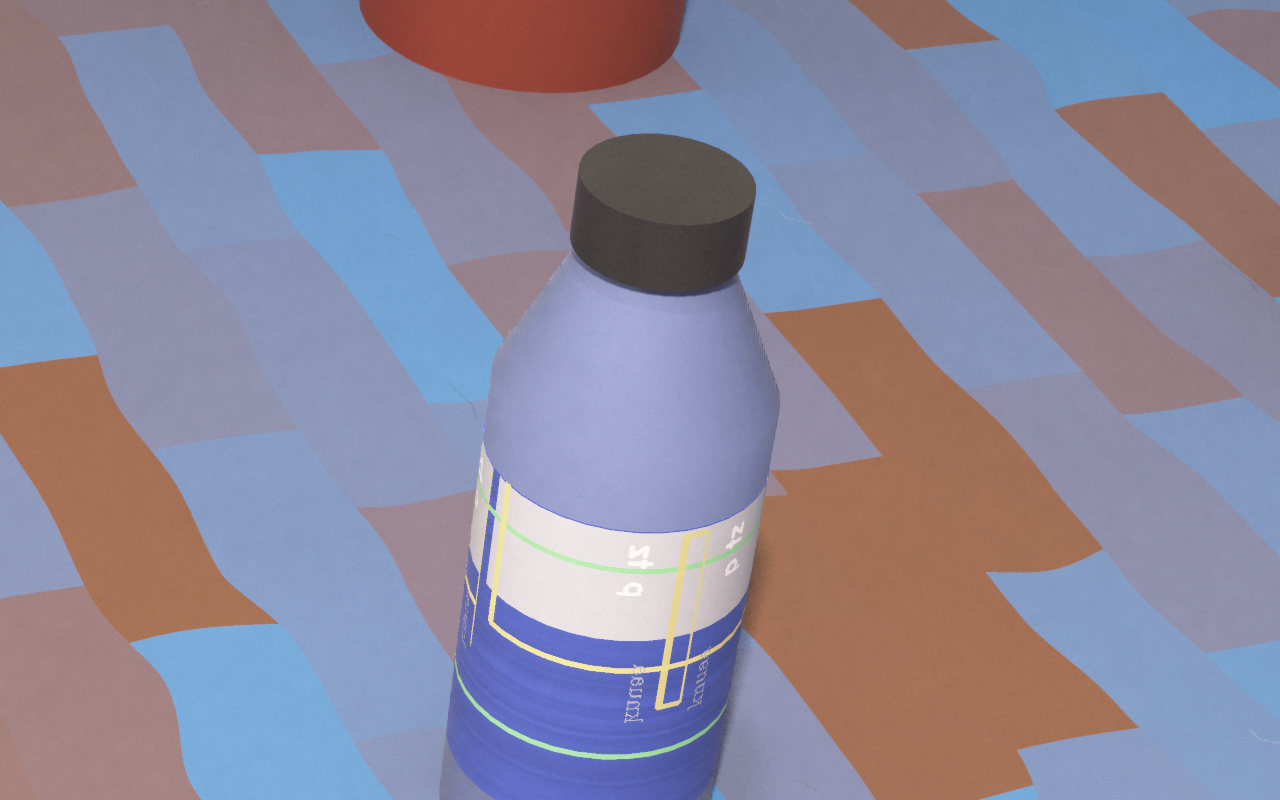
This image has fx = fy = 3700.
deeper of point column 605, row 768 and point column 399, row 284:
Point column 399, row 284
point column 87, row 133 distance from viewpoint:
0.87 m
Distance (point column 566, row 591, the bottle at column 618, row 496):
0.02 m
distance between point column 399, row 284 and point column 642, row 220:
0.24 m
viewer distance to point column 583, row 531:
0.63 m
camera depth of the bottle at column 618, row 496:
0.62 m
